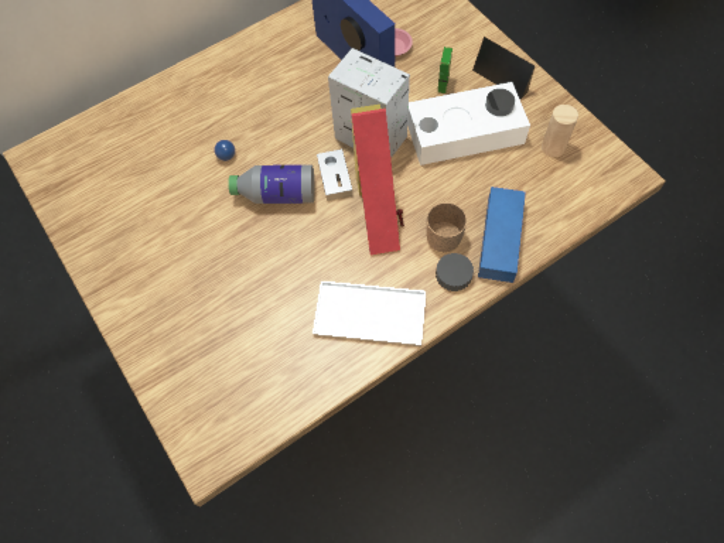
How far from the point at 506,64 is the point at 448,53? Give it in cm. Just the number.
10.2
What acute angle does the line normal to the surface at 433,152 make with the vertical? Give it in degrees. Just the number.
89
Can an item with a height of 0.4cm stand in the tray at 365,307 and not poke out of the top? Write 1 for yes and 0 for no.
1
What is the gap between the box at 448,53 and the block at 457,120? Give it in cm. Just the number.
4.1
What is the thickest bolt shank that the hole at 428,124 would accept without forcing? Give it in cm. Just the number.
3.1
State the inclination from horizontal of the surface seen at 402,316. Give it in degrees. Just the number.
0
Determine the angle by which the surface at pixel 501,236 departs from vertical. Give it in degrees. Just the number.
90
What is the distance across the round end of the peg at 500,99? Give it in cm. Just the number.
4.5
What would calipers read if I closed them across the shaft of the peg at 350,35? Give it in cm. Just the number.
5.4
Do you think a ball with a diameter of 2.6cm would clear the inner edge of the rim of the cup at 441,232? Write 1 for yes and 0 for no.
1
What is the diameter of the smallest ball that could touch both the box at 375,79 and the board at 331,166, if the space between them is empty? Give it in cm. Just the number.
2.1
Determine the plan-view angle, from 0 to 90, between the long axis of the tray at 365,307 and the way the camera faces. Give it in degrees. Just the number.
79
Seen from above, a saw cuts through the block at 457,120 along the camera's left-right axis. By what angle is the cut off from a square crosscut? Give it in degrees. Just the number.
81
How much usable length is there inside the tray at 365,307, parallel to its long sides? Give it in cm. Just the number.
15.0
